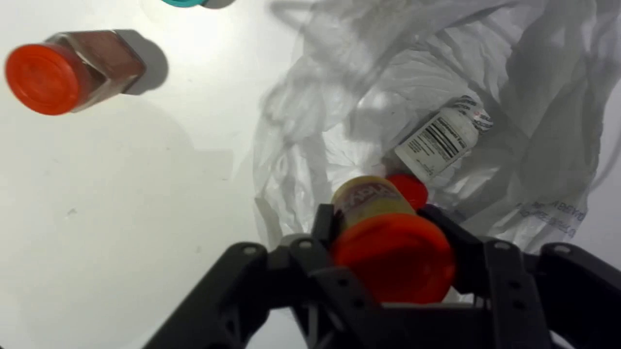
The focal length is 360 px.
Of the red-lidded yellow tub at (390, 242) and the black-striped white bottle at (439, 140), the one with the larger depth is the black-striped white bottle.
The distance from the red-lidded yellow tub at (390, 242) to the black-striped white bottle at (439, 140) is 8.8 inches.
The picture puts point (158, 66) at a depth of 12.7 inches.
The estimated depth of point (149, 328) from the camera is 17.7 inches.
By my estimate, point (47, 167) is 13.9 inches from the camera.
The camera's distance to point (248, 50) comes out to 12.7 inches.
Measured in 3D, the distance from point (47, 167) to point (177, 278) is 7.0 inches.
